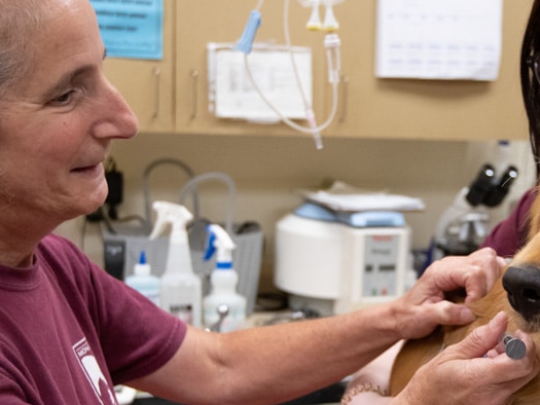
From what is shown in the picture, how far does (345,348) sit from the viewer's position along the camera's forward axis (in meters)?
1.57

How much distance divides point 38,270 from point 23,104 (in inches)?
10.0

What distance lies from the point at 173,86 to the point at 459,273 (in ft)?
4.78

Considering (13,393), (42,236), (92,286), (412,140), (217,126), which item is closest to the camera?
(13,393)

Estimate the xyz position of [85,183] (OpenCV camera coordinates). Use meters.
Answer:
(-0.25, -0.02, 1.16)

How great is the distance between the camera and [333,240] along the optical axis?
2838 mm

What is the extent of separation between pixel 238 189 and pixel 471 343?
2219mm

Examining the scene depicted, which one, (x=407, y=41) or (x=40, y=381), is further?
(x=407, y=41)

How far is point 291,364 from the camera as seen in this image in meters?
1.60

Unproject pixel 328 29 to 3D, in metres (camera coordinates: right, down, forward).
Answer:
(0.18, -0.52, 2.62)

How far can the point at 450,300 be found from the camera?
1.46 meters

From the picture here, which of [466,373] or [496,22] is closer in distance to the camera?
[466,373]

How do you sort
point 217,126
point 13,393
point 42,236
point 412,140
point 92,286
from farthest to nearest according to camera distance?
point 412,140 → point 217,126 → point 92,286 → point 42,236 → point 13,393

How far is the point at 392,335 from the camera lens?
4.92ft

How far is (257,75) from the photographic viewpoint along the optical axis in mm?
2705

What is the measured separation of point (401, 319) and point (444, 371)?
44 centimetres

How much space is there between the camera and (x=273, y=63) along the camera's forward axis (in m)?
2.71

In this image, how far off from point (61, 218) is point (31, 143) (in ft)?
0.39

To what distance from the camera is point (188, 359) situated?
1.58 metres

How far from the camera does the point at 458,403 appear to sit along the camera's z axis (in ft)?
3.32

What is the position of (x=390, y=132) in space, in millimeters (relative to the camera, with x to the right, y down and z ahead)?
(412, -236, 2868)

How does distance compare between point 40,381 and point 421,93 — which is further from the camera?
point 421,93

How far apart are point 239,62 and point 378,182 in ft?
3.18
